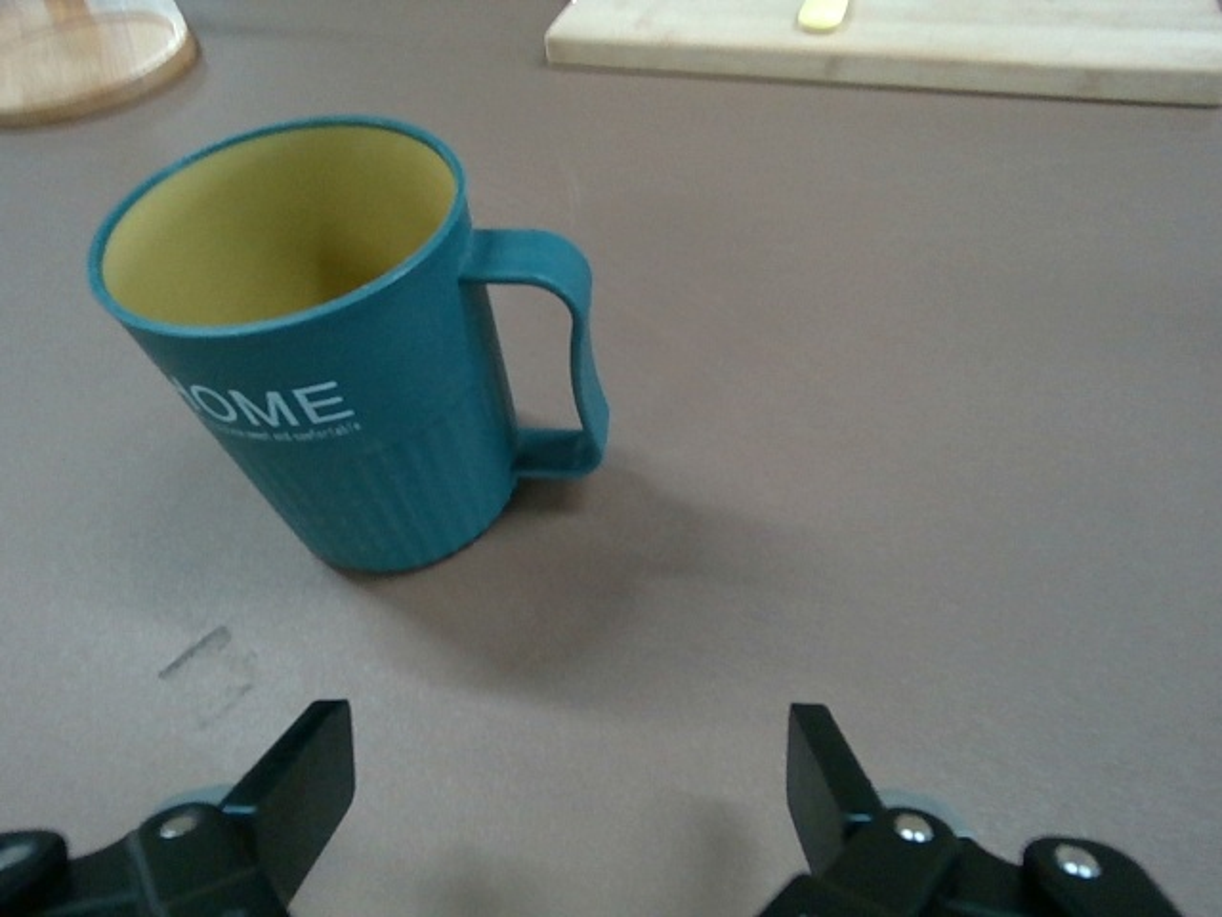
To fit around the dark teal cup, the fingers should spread eight centimetres.
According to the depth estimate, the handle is seventeen centimetres from the camera.
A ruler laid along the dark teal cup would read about twelve centimetres.
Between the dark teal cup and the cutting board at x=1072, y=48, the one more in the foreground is the dark teal cup.
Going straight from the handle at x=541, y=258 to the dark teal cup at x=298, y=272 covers nine centimetres.
